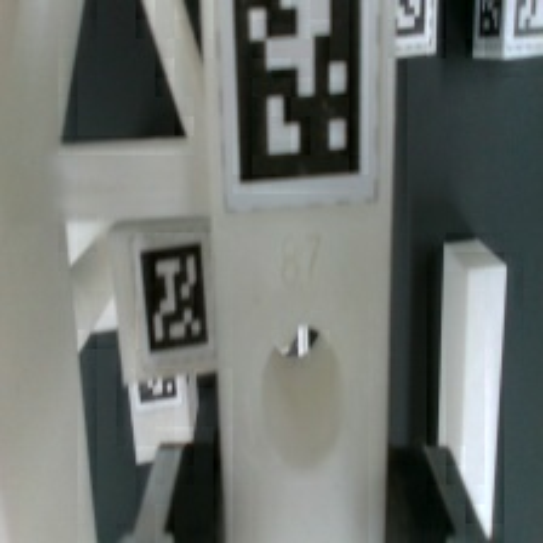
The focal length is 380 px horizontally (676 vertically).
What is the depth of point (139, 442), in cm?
21.5
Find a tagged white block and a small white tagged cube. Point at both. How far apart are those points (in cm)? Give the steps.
Tagged white block: at (473, 277), depth ~ 20.3 cm
Small white tagged cube: at (505, 30), depth ~ 18.4 cm
Offset across the image ~ 6.7 cm
Depth offset = 20.3 - 18.4 = 1.9 cm
Straight-line distance = sqrt(offset across the image**2 + depth offset**2) = sqrt(6.7**2 + 1.9**2) = 7.0 cm
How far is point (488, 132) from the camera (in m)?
0.221
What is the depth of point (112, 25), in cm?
20.8
